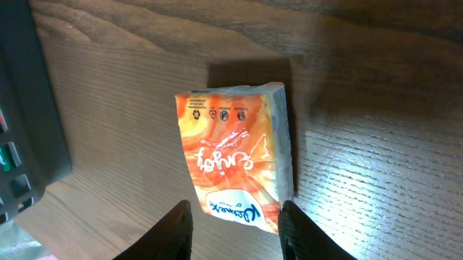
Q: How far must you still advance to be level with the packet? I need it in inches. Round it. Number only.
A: 1
